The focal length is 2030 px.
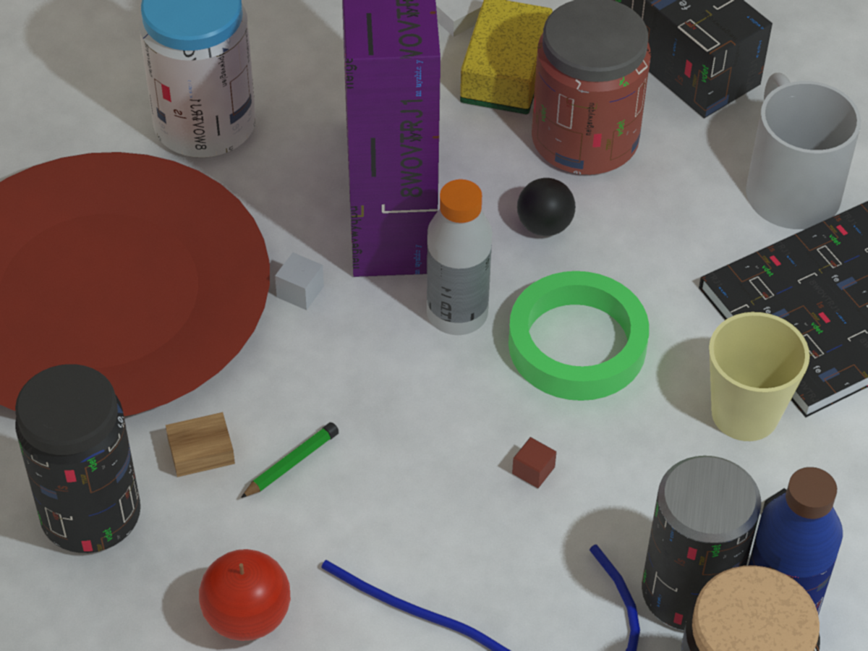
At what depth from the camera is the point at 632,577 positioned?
139.5cm

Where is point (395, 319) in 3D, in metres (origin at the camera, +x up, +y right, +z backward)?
(0.005, -0.029, -1.531)

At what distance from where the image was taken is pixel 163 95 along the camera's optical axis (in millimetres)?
1578

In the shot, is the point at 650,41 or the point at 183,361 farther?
the point at 650,41

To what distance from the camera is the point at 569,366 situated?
1.475m

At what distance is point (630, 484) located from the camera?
1.442m

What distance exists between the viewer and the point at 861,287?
1535 millimetres

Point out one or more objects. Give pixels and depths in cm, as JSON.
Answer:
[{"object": "ball", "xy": [546, 207], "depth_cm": 154.8}, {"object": "cube", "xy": [534, 462], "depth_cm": 142.6}]

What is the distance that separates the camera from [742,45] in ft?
5.321

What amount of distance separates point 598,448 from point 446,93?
36.9cm

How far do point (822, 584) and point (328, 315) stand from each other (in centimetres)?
43.7

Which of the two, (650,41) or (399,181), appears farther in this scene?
(650,41)

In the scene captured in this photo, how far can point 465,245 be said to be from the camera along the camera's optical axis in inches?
56.89

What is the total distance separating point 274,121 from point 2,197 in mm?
228

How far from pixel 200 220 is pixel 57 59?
0.750 ft

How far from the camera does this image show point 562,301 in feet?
5.039

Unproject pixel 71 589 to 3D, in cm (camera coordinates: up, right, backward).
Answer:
(-18.0, -24.7, -138.5)

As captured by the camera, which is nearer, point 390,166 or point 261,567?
point 261,567
